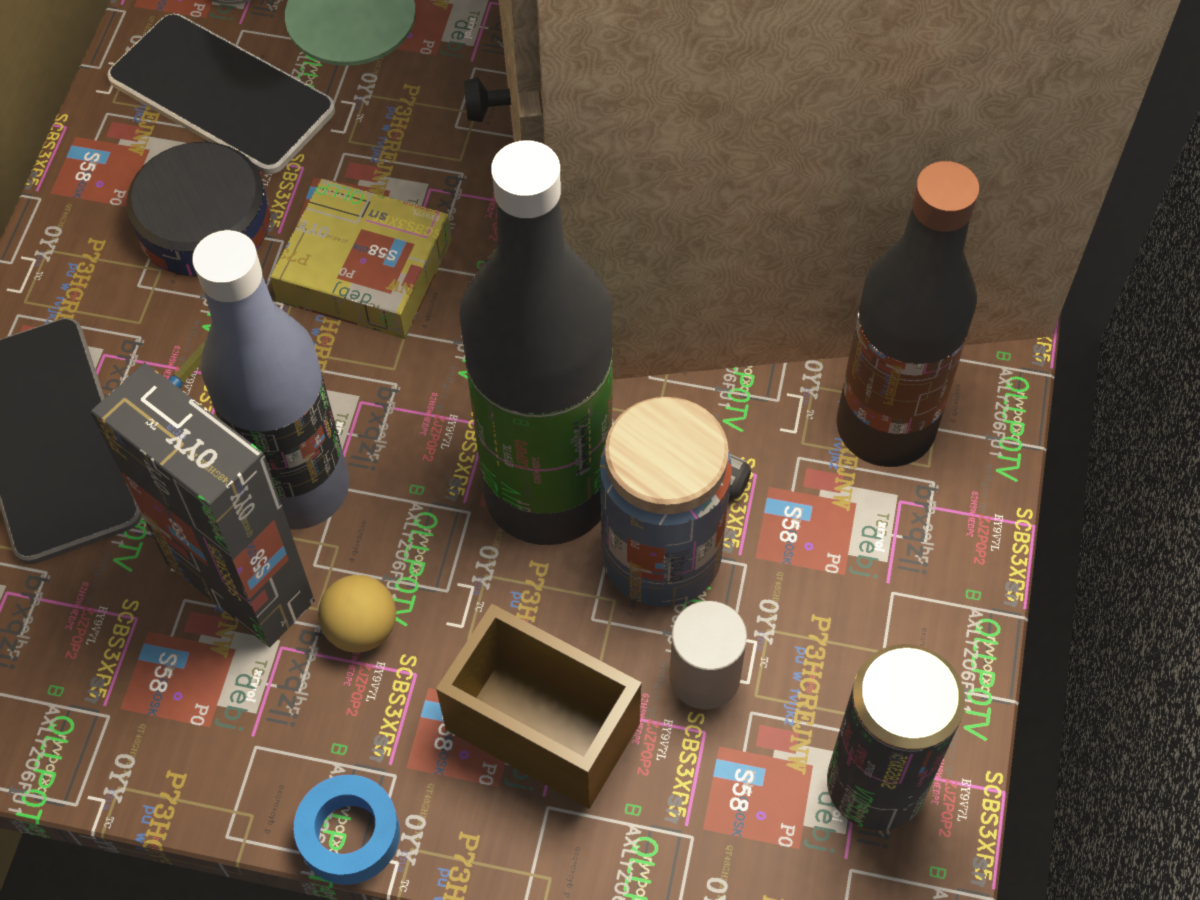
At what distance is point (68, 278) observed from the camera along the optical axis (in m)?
1.145

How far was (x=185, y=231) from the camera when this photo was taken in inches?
44.03

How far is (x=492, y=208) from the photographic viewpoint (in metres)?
1.168

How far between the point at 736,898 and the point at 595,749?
0.368ft

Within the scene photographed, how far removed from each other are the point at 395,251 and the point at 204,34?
0.242 metres

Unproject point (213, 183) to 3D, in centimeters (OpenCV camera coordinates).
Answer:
(-24.1, -16.6, 113.6)

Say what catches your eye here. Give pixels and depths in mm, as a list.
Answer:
- jar [664,501]: 922 mm
- bottle [538,360]: 883 mm

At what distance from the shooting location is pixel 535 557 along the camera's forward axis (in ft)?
3.436

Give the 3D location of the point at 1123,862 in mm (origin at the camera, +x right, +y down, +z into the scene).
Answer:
(427, 336, 1485)

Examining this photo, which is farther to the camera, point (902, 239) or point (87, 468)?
point (87, 468)

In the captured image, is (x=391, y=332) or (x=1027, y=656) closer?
(x=391, y=332)

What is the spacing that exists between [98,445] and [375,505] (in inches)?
6.66

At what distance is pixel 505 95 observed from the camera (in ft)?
3.692

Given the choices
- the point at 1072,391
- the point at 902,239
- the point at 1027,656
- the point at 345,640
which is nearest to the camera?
the point at 902,239

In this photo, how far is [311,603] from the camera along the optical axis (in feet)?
3.385

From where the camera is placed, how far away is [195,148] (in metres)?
1.150

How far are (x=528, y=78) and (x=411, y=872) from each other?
1.359 ft

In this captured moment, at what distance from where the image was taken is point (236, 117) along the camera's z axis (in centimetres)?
119.6
